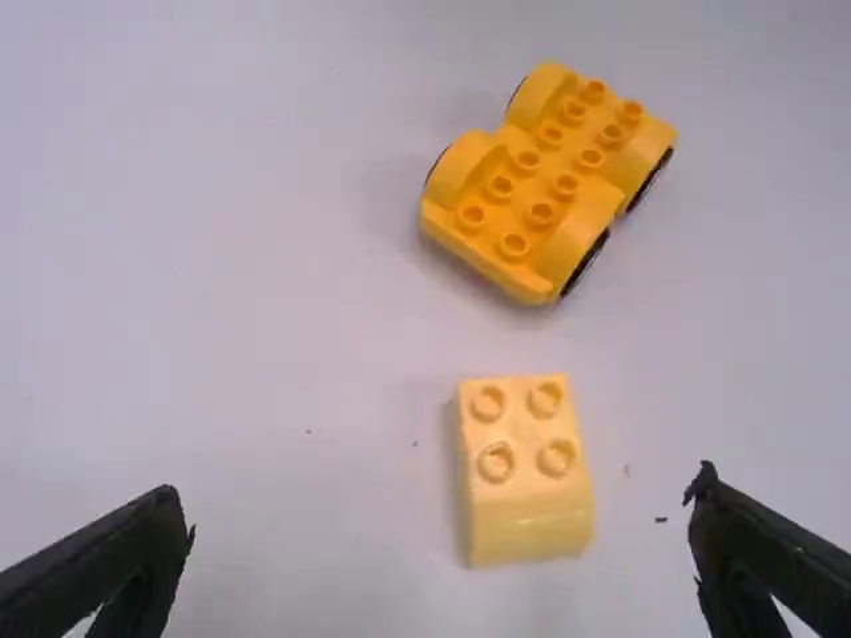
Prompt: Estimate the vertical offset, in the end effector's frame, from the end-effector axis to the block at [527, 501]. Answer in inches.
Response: The gripper should go 1.0 inches down.

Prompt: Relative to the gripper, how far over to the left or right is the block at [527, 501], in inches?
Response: Looks like 0.9 inches to the right.

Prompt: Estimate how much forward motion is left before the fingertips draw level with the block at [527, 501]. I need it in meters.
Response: Roughly 0.029 meters.

